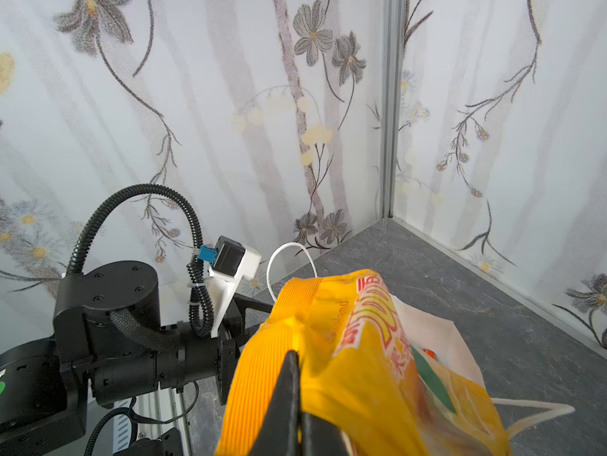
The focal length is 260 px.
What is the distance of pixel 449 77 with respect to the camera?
544 millimetres

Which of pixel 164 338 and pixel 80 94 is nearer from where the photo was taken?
pixel 164 338

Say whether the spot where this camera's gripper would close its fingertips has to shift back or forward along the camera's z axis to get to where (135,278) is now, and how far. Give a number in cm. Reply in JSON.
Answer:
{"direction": "forward", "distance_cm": 13.3}

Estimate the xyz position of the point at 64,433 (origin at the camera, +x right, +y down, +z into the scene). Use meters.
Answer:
(-0.191, 0.153, 0.208)

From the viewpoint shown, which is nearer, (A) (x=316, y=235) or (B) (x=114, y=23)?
(B) (x=114, y=23)

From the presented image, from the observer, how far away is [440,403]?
0.100m

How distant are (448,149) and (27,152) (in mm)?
804

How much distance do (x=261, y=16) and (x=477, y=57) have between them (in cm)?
41.3

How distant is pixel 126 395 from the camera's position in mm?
244

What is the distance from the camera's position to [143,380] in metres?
0.243

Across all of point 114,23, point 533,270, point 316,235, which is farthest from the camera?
point 316,235

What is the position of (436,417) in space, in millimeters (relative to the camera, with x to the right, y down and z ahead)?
(36, 48, 73)

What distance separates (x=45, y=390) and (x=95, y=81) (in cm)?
38.9

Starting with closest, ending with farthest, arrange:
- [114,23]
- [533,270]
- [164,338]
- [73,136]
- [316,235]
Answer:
[164,338]
[114,23]
[73,136]
[533,270]
[316,235]

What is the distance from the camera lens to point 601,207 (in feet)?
1.436

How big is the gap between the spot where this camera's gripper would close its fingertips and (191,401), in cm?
56.8

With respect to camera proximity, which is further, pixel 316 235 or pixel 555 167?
pixel 316 235

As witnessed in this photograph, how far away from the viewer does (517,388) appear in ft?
1.537

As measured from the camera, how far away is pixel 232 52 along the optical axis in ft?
1.492

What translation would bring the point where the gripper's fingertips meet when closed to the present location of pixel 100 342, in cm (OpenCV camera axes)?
(-16.6, 4.1, 11.8)

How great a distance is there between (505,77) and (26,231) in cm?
87.2

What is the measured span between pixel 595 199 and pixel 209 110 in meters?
0.689

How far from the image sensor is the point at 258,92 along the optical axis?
51.1 centimetres

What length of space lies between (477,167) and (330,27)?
42.8 centimetres

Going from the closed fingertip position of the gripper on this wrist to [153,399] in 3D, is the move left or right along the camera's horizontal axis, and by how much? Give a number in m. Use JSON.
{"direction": "left", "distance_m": 0.040}

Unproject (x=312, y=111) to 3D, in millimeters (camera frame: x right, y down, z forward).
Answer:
(20, -255, 592)

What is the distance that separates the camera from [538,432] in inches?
16.66
